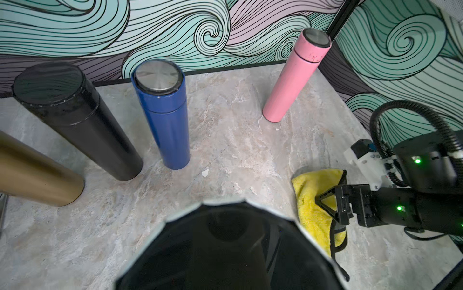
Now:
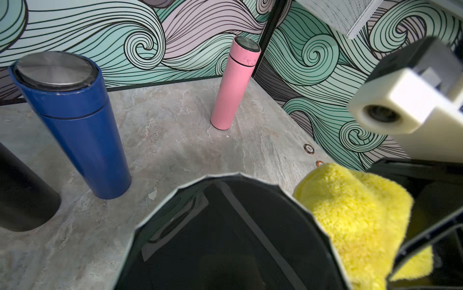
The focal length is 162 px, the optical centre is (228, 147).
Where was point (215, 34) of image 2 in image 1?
[281, 17]
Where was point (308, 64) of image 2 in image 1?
[393, 53]
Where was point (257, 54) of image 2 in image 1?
[326, 49]
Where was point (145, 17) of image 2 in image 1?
[215, 5]
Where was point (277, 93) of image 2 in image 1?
[343, 84]
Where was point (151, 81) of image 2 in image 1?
[212, 67]
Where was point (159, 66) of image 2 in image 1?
[221, 53]
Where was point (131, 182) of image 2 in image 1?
[190, 159]
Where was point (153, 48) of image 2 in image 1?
[218, 36]
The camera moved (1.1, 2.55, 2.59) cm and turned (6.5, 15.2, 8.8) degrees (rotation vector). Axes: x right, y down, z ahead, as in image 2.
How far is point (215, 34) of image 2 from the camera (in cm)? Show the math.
Same point in image 1: (281, 17)
Lens distortion: small, but non-square pixels can throw off triangulation
Depth ~ 56.4 cm
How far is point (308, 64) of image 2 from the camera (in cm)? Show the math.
Same point in image 1: (393, 53)
Lens distortion: small, but non-square pixels can throw off triangulation
Depth ~ 61.0 cm
